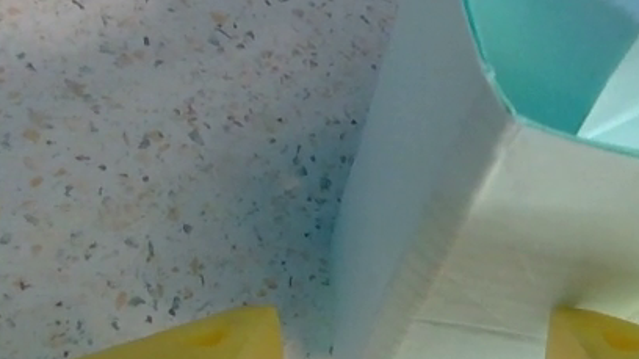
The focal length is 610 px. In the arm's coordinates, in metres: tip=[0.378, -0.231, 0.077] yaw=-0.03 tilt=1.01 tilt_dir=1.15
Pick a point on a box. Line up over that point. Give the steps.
Box: at (531, 210)
Going straight down, the gripper lands at: (413, 339)
Gap right in the picture ~ -0.001 m
Gap up in the picture ~ 0.013 m
Picture right, in the arm's axes = (cos(yaw), sin(yaw)) = (cos(-0.03), sin(-0.03)) = (1.000, -0.030)
Picture up, in the arm's axes = (-sin(yaw), cos(yaw)) = (0.030, 1.000)
Move = gap right * picture right + gap up * picture up = -0.001 * (1.000, -0.030) + 0.013 * (0.030, 1.000) = (-0.001, 0.013) m
Goal = tip + move = (0.378, -0.231) + (-0.001, 0.013) = (0.377, -0.218) m
Length of the move = sqrt((-0.001)**2 + 0.013**2) = 0.013 m
Lined up to begin with (within 0.02 m)? 0.013 < 0.02, so yes
